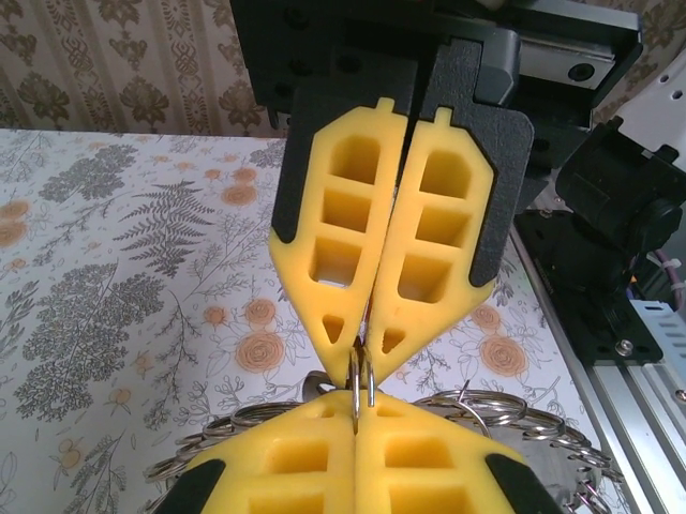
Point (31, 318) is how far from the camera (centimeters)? Roughly 35.2 cm.
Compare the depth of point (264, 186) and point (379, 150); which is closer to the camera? That would be point (379, 150).
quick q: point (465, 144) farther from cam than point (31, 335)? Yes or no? no
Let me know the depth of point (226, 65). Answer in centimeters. Close to 56.8 cm.
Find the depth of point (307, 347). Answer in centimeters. Looks like 34.7 cm.
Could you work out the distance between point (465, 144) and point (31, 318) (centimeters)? Around 40.0 cm, point to point.
